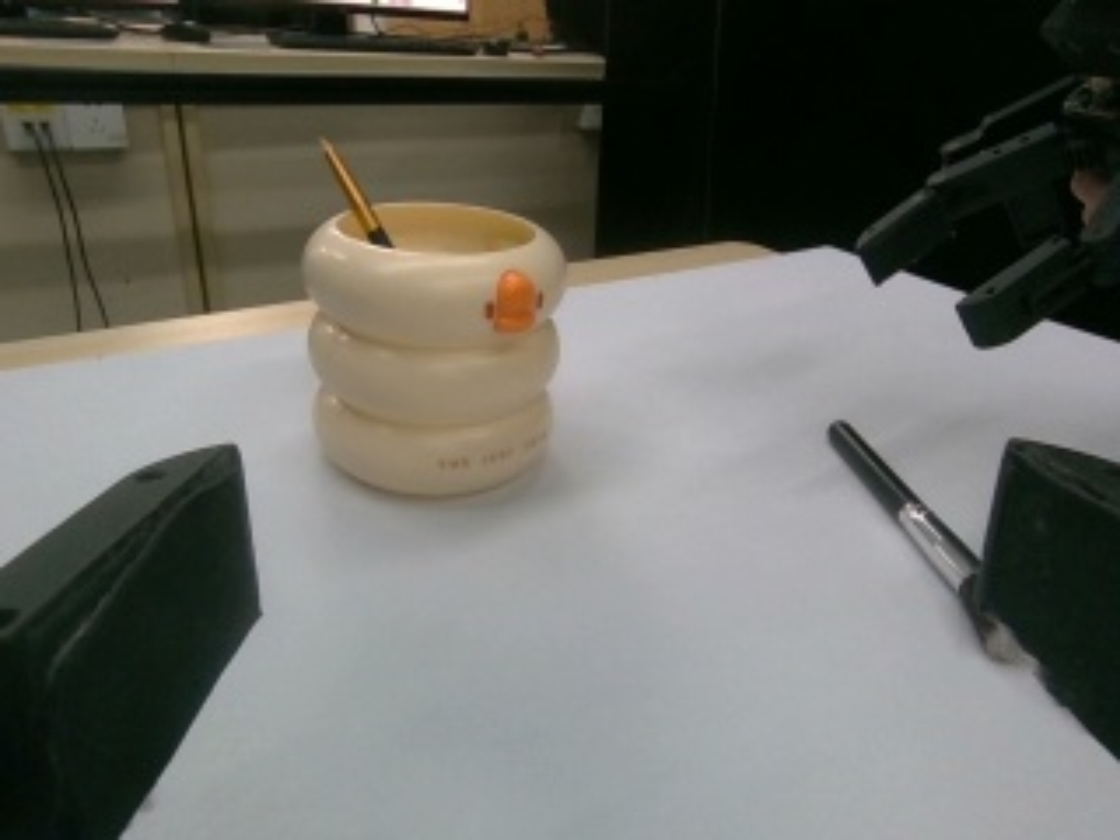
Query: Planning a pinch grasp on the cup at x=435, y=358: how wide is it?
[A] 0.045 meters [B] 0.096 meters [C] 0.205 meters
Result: B
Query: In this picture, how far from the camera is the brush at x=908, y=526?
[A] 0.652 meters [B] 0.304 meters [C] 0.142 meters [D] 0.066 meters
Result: B
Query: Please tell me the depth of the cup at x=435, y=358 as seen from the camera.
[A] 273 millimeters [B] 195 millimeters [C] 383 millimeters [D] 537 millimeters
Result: A
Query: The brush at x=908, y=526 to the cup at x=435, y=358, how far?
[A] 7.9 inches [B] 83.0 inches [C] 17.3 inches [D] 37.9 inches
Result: A
